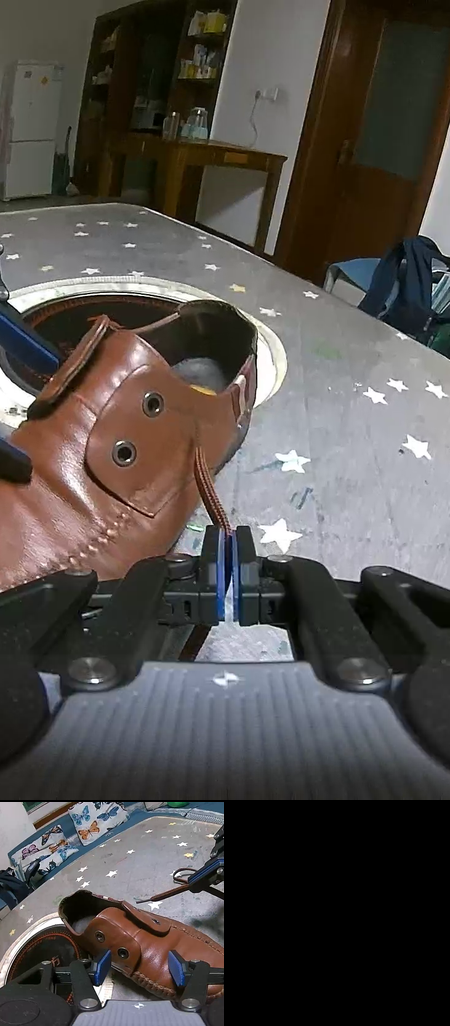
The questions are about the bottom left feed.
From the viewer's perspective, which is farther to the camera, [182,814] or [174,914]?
[182,814]

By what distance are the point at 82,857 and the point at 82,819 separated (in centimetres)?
130.4

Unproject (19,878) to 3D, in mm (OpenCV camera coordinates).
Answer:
(-697, -256, 1145)

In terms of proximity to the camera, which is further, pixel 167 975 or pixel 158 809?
pixel 158 809

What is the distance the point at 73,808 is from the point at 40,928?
164.4 cm

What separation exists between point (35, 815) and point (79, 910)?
2378 millimetres

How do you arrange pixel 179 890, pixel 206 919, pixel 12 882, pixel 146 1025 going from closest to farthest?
pixel 146 1025
pixel 179 890
pixel 206 919
pixel 12 882

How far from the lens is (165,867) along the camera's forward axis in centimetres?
34.6

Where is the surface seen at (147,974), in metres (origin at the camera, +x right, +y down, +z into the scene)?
(0.032, 0.059, 0.159)

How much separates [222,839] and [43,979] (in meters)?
0.219

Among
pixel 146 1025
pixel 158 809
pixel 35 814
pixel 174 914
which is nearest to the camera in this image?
pixel 146 1025

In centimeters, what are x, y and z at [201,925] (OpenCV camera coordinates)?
(12.6, 1.6, 22.4)

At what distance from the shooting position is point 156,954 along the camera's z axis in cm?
16.2

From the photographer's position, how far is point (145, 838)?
484 millimetres

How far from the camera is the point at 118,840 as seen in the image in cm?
55.2

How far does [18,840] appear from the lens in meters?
1.617

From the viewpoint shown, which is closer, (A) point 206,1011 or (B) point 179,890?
(A) point 206,1011

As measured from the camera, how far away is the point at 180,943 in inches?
6.73

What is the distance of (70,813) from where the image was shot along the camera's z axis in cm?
158.2

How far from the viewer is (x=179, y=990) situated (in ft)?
0.465

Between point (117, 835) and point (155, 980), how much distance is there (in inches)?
21.92

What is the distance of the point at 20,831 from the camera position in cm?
158.4

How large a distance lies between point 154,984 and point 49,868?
156.2 centimetres
